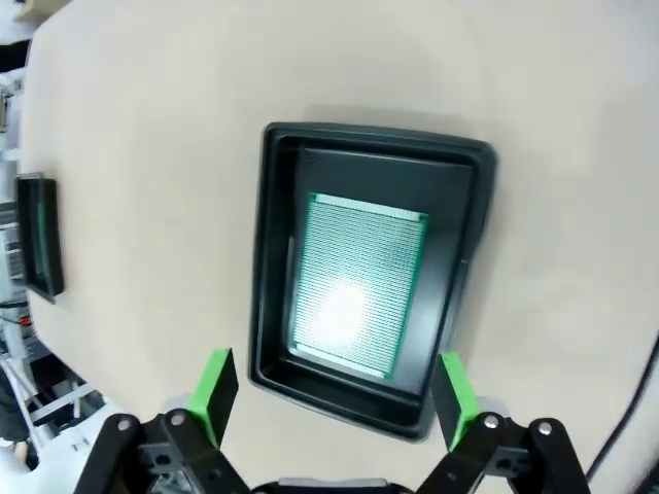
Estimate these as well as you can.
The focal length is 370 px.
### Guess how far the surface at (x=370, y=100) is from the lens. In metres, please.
approximately 0.216 metres

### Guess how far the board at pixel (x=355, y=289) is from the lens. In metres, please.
approximately 0.249 metres

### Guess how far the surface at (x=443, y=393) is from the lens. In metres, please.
approximately 0.120 metres

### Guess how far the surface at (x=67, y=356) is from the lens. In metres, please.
approximately 0.506 metres

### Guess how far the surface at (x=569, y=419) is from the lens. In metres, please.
approximately 0.200 metres

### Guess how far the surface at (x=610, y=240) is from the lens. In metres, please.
approximately 0.171 metres

